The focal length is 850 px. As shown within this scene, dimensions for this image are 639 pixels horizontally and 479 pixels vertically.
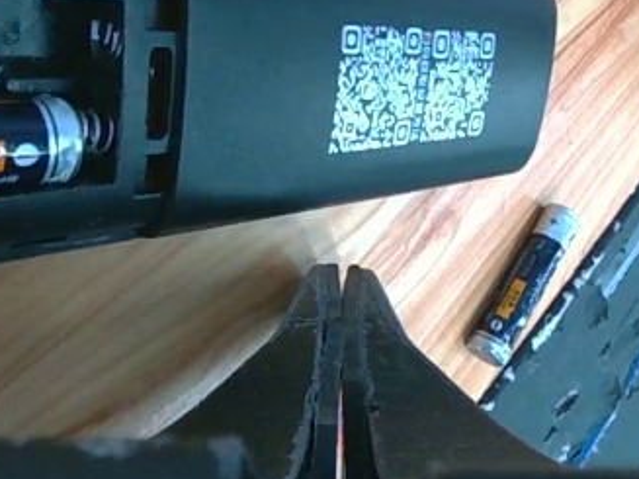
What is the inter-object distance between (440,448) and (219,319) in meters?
0.067

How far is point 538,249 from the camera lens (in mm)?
202

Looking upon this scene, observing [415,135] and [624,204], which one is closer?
[415,135]

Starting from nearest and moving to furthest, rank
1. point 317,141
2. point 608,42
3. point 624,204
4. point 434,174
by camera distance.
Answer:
point 317,141 → point 434,174 → point 608,42 → point 624,204

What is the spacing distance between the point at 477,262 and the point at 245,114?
99 mm

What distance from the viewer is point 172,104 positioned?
102 millimetres

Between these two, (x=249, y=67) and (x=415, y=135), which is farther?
(x=415, y=135)

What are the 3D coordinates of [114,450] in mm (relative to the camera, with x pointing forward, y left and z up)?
(35, 8, -8)

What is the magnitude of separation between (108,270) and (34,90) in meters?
0.032

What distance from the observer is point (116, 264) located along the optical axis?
0.120 metres

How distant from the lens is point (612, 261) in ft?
0.826

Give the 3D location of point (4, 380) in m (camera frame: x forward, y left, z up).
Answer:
(0.112, 0.041, -0.018)

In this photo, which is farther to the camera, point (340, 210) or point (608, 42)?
point (608, 42)

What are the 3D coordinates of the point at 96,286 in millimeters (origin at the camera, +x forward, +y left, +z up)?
(118, 31, -6)

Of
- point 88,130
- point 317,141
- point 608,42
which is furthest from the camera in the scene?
point 608,42

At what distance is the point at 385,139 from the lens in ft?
0.432

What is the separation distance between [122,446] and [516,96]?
0.133 meters

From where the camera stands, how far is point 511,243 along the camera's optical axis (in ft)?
0.669

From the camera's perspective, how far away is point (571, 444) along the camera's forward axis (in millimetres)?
261

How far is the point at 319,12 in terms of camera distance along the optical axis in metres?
0.113

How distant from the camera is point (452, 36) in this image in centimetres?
13.7

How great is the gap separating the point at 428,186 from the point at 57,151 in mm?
74

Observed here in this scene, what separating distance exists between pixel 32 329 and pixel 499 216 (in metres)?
0.116
